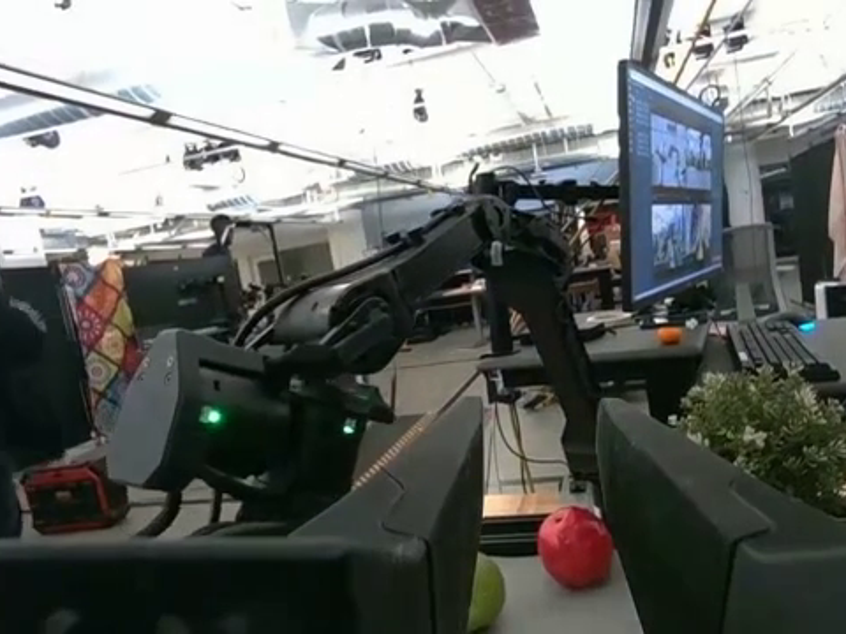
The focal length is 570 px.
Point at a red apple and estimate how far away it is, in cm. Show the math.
Position in the image: (573, 539)
Edge pixels: (575, 508), (575, 589)
Apparent span = 589 - 508 = 81 px
Physical span ~ 8.2 cm
Depth = focal length * physical span / apparent span = 570 * 8.2 / 81 = 57.7 cm
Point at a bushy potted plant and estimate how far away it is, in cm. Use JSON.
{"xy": [785, 432], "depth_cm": 50.3}
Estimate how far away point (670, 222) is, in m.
1.103
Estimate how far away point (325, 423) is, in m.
0.330
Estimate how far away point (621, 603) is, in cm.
57.2
